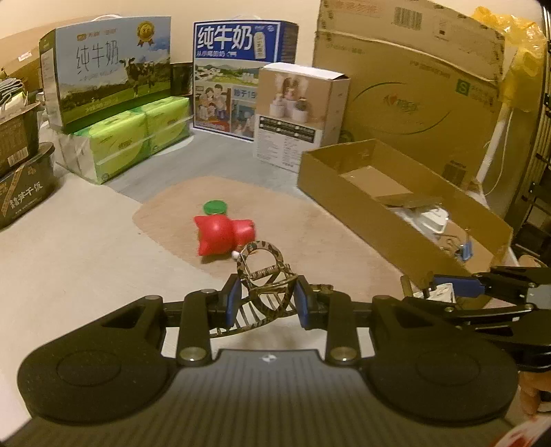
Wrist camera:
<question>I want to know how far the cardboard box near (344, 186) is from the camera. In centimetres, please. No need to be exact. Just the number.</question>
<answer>33</answer>
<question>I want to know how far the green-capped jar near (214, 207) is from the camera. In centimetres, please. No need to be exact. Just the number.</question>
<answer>31</answer>
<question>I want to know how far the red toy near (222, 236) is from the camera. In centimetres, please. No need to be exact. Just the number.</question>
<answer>27</answer>
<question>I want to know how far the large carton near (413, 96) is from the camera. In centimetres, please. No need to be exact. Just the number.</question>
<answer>40</answer>
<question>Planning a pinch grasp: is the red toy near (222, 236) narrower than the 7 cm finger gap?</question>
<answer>Yes</answer>
